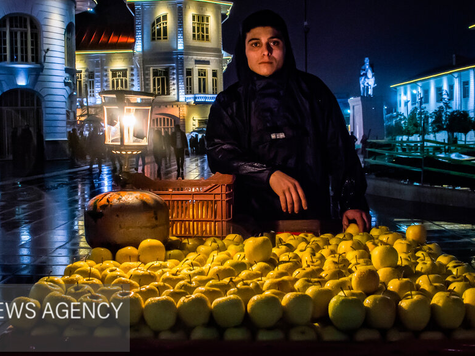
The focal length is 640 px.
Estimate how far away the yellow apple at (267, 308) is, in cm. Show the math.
Edges: (246, 310), (282, 310)
True size ≈ 14.3 cm
Size in pixels = 282 − 246 = 36 px
Depth = focal length × true size / size in pixels = 640 × 14.3 / 36 = 254.2 cm
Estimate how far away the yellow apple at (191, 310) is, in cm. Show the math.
Edges: (193, 294), (193, 327)
True size ≈ 13.2 cm
Size in pixels = 327 − 294 = 33 px
Depth = focal length × true size / size in pixels = 640 × 13.2 / 33 = 256.0 cm
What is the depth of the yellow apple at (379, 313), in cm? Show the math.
Edges: (379, 294), (379, 329)
True size ≈ 13.5 cm
Size in pixels = 329 − 294 = 35 px
Depth = focal length × true size / size in pixels = 640 × 13.5 / 35 = 246.9 cm
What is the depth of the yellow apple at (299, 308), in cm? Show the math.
Edges: (297, 291), (297, 325)
True size ≈ 13.4 cm
Size in pixels = 325 − 291 = 34 px
Depth = focal length × true size / size in pixels = 640 × 13.4 / 34 = 252.2 cm
